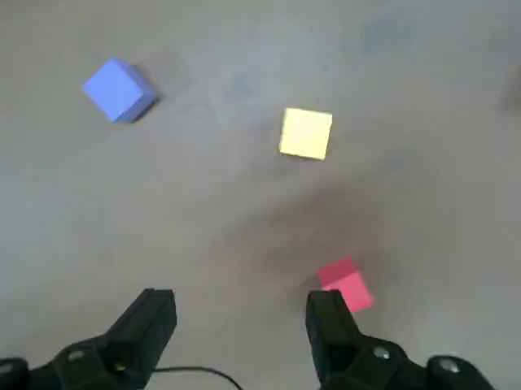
[request] What's the grasp width for the yellow cube?
[reply] 2.5 in.
[request] What's the depth to the yellow cube?
[reply] 16.8 in.
